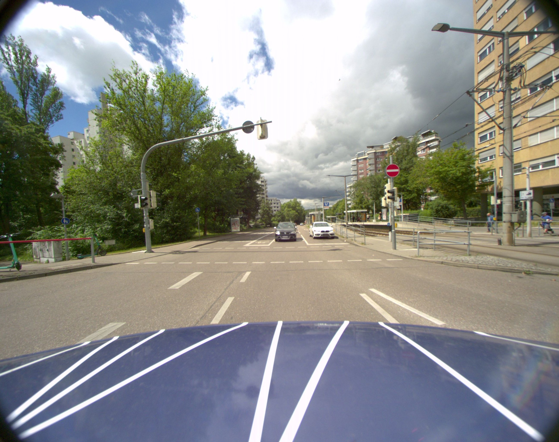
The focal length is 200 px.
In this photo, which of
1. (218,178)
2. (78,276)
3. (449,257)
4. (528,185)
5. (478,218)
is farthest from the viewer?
(478,218)

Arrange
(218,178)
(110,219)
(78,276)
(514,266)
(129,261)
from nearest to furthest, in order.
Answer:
(514,266), (78,276), (129,261), (110,219), (218,178)

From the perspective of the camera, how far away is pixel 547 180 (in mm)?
20176

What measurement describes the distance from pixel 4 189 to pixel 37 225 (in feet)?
45.3

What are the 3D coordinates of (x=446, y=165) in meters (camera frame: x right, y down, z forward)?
(23.00, -8.01, 27.18)

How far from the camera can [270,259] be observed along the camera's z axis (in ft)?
28.0

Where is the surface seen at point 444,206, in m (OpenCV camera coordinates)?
(26.98, -2.74, 32.29)

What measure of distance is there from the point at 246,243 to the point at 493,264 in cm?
1274

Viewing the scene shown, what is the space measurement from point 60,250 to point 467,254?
22.0 m

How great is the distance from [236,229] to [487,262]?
2726 centimetres

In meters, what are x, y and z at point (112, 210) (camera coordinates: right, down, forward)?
(-12.17, -0.89, 14.17)

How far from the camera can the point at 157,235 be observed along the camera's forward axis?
53.7 feet

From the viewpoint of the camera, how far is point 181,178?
60.0 feet

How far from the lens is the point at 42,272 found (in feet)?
22.1

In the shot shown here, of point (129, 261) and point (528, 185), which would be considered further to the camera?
point (528, 185)

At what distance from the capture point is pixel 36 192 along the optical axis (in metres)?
20.8

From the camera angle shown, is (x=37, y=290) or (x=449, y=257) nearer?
(x=37, y=290)

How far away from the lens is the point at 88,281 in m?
5.79

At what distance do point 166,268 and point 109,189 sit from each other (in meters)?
14.8

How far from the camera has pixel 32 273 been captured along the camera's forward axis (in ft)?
21.4

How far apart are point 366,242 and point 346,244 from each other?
1798 millimetres

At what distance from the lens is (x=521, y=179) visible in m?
22.7

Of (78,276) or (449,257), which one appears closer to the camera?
(78,276)
